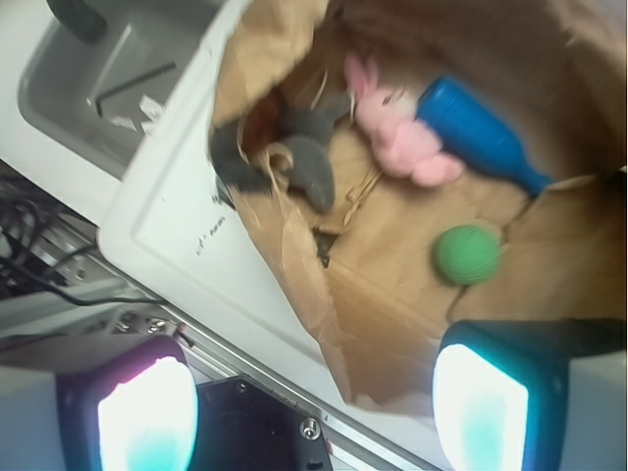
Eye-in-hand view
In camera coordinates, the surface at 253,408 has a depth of 25.5 centimeters.
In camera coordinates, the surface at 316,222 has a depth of 23.2 centimeters.
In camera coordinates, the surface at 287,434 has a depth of 24.8 centimeters.
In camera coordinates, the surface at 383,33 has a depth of 25.1 centimeters.
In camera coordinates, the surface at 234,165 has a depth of 12.4 centimeters.
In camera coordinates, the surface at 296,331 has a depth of 25.9 centimeters.
